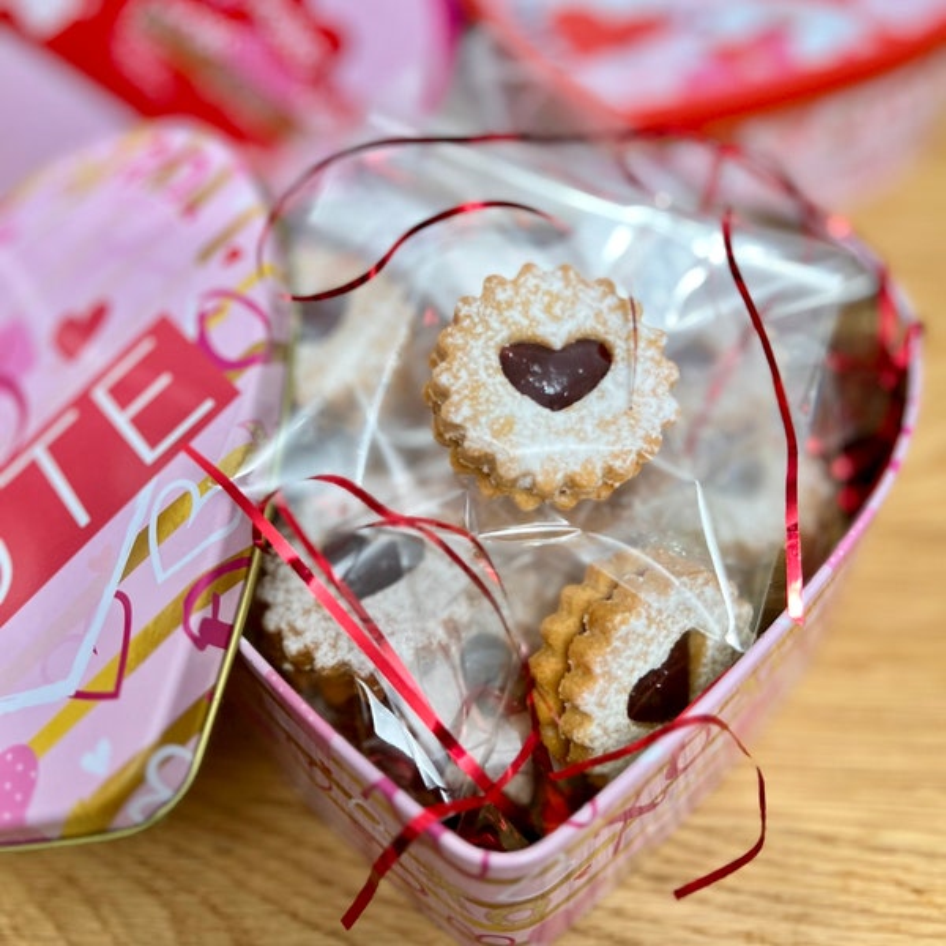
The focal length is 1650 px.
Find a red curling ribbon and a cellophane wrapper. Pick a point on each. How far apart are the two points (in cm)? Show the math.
Red curling ribbon: at (787, 426), depth ~ 32.4 cm
Cellophane wrapper: at (489, 551), depth ~ 32.1 cm
Offset in the image plane ~ 6.3 cm
Depth offset = 32.4 - 32.1 = 0.3 cm
Straight-line distance = sqrt(offset in the image plane**2 + depth offset**2) = sqrt(6.3**2 + 0.3**2) = 6.3 cm
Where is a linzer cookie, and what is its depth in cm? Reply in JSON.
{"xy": [551, 387], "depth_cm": 30.8}
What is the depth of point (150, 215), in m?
0.370
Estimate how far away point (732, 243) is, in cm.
36.3
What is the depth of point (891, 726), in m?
0.352
